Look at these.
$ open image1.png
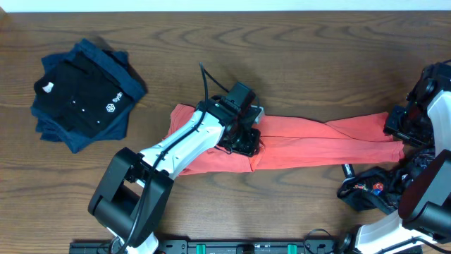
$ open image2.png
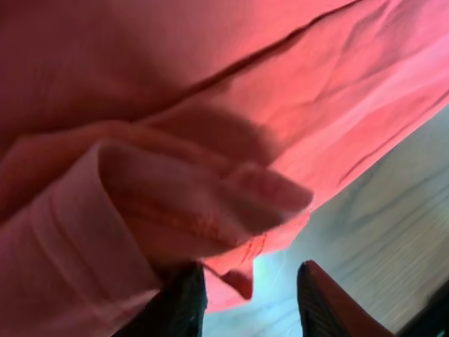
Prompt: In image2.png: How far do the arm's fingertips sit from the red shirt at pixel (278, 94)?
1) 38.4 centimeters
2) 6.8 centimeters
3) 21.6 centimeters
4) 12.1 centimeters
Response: 2

